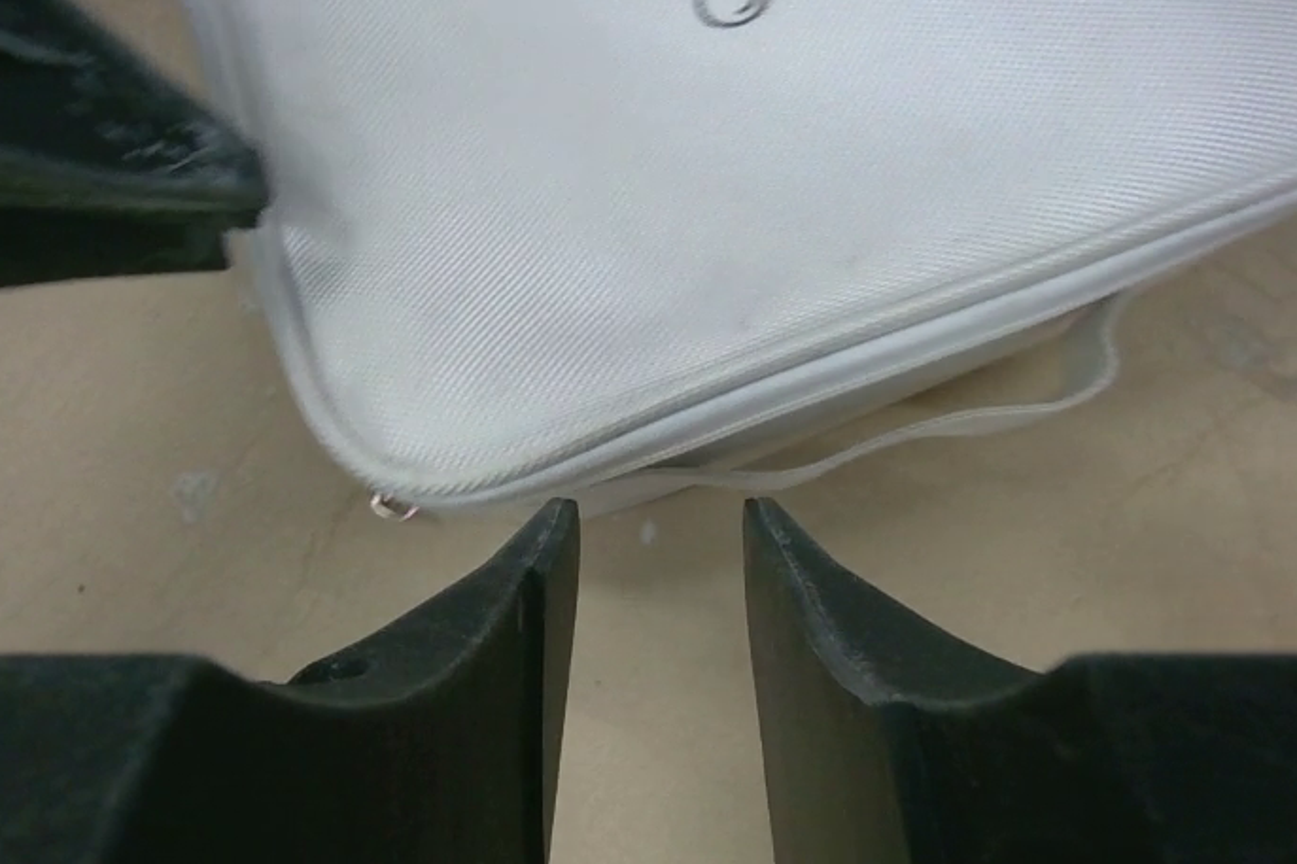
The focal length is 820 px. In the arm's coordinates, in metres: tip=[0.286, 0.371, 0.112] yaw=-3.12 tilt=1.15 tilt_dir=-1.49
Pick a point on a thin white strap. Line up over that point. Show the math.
Thin white strap: pixel (987, 420)
Spot straight below the gripper: (707, 564)
Gap right in the picture ≈ 0.085 m
Gap up in the picture ≈ 0.042 m
Picture right, in the arm's axes = (cos(yaw), sin(yaw)) = (cos(-3.12), sin(-3.12)) = (-1.000, -0.022)
Picture up, in the arm's axes = (-sin(yaw), cos(yaw)) = (0.022, -1.000)
Move = gap right · picture right + gap up · picture up = 0.085 · (-1.000, -0.022) + 0.042 · (0.022, -1.000) = (-0.084, -0.044) m
New position = tip + move = (0.286, 0.371) + (-0.084, -0.044) = (0.202, 0.327) m
Length of the move = √((-0.084)² + (-0.044)²) = 0.095 m
Lined up already (within 0.02 m)? 0.095 ≥ 0.02, so no
